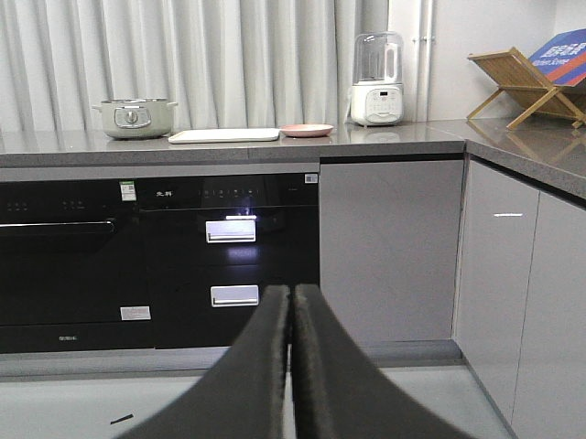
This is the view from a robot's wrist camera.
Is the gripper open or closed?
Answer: The gripper looks closed.
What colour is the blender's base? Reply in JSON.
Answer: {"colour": "white"}
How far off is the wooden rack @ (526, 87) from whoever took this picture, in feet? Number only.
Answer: 5.4
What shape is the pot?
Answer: Round and cylindrical
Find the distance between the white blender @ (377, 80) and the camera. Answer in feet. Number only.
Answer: 6.0
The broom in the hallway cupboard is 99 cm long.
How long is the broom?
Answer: The broom is 99 cm long.
